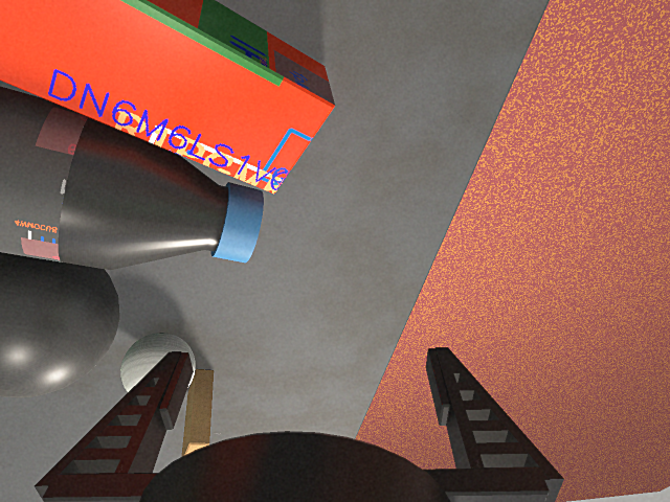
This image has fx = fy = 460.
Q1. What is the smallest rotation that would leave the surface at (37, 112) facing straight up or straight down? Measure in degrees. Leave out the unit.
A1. 89

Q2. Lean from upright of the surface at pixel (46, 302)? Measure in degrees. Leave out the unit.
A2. 26

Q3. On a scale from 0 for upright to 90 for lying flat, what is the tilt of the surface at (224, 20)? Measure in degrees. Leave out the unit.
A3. 0

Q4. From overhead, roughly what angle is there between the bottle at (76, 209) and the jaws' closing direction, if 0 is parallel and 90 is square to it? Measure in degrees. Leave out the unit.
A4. 25

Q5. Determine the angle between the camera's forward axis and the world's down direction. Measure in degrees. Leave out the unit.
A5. 46

